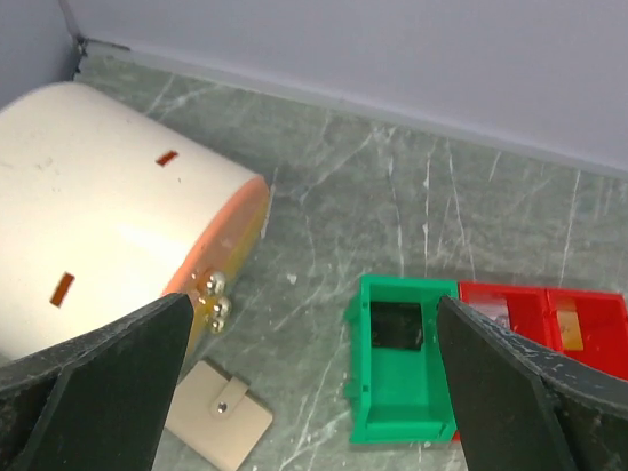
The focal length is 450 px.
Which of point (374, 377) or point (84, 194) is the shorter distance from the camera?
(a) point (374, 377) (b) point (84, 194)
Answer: b
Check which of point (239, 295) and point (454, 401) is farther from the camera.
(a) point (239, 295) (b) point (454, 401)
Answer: a
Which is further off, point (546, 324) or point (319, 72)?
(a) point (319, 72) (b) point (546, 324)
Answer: a
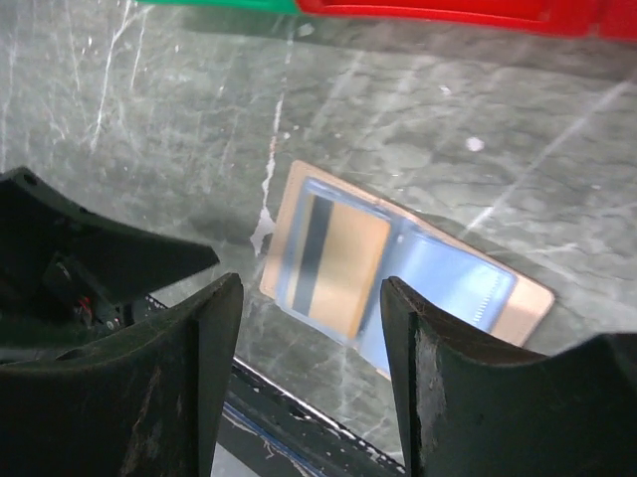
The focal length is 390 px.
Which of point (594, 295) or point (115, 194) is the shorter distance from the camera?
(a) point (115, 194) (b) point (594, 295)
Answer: b
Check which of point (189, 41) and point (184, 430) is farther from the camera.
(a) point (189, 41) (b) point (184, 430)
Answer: a
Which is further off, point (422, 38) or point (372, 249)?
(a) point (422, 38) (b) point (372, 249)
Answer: b
